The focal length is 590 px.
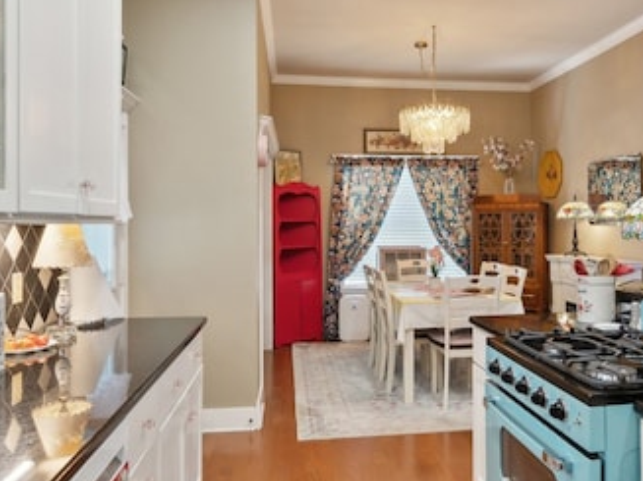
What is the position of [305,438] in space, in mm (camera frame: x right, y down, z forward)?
(-78, 1220, 3714)

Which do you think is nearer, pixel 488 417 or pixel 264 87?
pixel 488 417

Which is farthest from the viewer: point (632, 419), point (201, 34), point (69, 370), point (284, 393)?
point (284, 393)

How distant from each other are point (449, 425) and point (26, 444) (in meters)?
3.01

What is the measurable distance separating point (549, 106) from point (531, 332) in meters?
4.96

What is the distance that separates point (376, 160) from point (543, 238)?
2.07 m

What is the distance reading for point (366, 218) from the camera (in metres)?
6.78

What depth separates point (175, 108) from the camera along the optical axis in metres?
3.82

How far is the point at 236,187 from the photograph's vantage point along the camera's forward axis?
384cm

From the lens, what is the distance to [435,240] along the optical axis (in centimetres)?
684

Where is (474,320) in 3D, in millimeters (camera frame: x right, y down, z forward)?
(661, 342, 2469)

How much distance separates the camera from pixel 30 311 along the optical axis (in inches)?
99.3

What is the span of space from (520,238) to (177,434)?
4896mm

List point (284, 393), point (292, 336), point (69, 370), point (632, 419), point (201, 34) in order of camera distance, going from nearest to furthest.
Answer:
point (632, 419) → point (69, 370) → point (201, 34) → point (284, 393) → point (292, 336)

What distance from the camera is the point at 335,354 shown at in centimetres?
594

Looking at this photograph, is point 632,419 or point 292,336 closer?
point 632,419

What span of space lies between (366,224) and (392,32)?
2374mm

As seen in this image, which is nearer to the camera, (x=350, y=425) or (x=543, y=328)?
(x=543, y=328)

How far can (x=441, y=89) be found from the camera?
680cm

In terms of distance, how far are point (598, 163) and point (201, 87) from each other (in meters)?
3.62

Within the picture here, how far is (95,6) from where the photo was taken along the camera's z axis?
84.1 inches

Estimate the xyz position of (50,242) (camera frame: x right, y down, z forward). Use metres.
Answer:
(-1.03, 0.00, 2.43)

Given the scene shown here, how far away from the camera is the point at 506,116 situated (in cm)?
682
